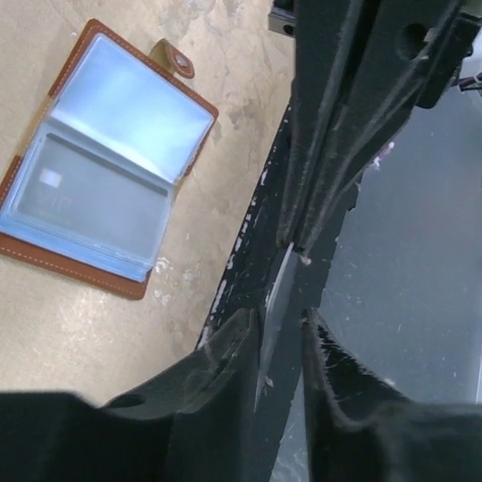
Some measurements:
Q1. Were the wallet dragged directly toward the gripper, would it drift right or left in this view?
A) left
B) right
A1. B

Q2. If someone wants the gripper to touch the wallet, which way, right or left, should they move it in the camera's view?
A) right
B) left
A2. B

